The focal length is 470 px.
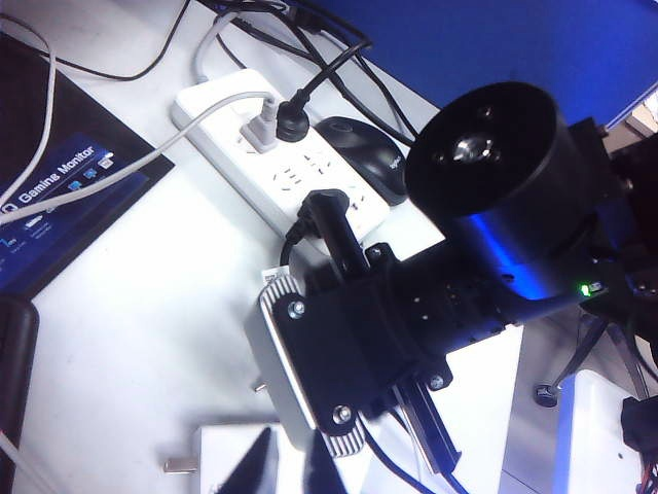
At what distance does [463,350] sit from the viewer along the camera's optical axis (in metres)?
0.449

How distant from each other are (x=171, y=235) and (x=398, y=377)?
0.209 meters

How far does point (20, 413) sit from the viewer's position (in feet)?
0.758

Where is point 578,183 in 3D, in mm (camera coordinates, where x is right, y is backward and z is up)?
(83, -162, 22)

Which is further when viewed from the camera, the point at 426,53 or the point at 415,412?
the point at 426,53

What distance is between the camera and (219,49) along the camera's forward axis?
46.3 cm

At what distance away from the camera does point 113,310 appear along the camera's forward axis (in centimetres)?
29.6

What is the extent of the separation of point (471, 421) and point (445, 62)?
0.447 metres

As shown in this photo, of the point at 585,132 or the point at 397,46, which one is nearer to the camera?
the point at 585,132

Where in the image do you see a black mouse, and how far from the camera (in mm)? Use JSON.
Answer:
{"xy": [361, 155], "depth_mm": 420}

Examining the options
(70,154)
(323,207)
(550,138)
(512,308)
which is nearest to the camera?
(550,138)

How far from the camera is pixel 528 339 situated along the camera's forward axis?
1.652 meters

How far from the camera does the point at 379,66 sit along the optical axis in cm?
65.7

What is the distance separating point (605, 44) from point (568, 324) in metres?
1.457

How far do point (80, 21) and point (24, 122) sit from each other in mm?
137

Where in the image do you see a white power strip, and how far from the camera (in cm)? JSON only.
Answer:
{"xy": [283, 171], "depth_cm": 37.9}

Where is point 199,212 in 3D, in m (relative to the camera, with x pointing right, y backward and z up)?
(-0.106, -0.358, 0.027)

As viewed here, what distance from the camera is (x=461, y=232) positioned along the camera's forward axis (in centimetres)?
16.9

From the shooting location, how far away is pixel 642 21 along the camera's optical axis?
19.71 inches
